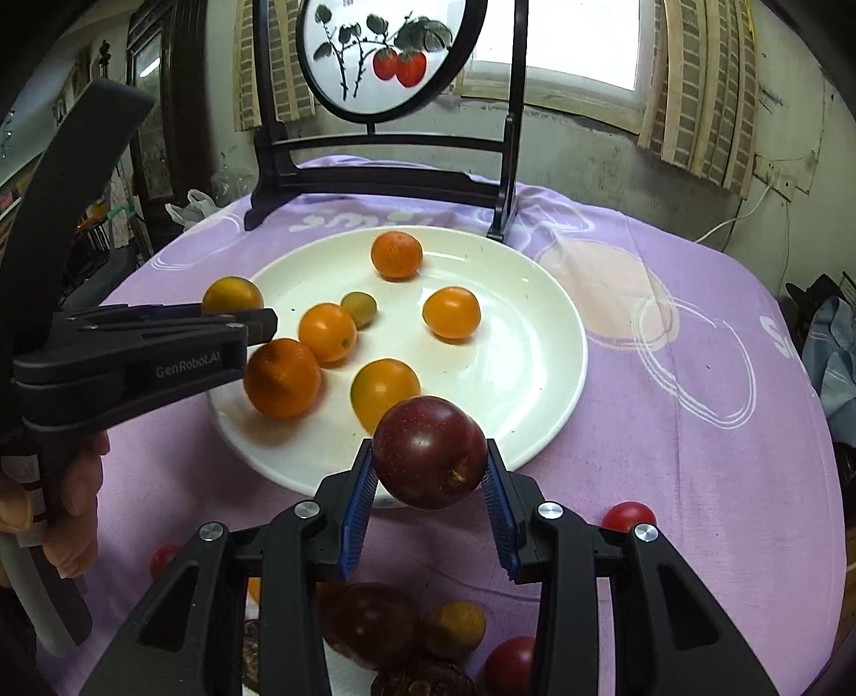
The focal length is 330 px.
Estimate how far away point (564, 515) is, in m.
0.075
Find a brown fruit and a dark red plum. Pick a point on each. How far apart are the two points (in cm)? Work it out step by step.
Brown fruit: pixel (455, 627), depth ≈ 10.2 cm
Dark red plum: pixel (428, 450), depth ≈ 9.6 cm
Difference across the image ≈ 8.1 cm
Depth difference = 10.2 - 9.6 = 0.6 cm
Straight-line distance = sqrt(difference across the image^2 + depth difference^2) = sqrt(8.1^2 + 0.6^2) = 8.1 cm
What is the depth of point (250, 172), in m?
1.102
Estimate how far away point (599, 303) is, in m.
0.259
